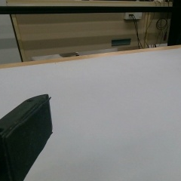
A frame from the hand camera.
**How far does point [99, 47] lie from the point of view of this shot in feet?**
About 5.2 feet.

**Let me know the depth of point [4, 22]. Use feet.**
About 4.1 feet.

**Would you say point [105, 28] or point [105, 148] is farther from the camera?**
Point [105, 28].

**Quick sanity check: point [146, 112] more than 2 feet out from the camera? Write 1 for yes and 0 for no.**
0

